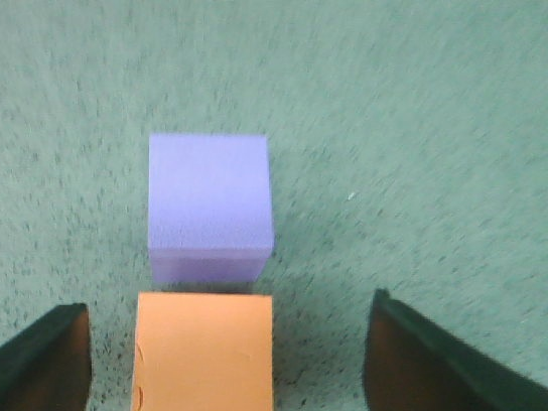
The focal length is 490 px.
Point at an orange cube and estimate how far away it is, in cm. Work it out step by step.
Pixel: (203, 345)
Endpoints: (134, 366), (271, 366)
Apparent size = 271 − 134 = 137 px
Real size ≈ 5.9 cm
Depth = focal length × real size / apparent size = 490 × 5.9 / 137 = 21.1 cm
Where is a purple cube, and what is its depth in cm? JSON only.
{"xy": [211, 211], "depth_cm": 24.0}
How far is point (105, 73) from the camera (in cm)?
33.6
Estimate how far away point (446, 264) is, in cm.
30.5
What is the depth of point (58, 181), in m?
0.304
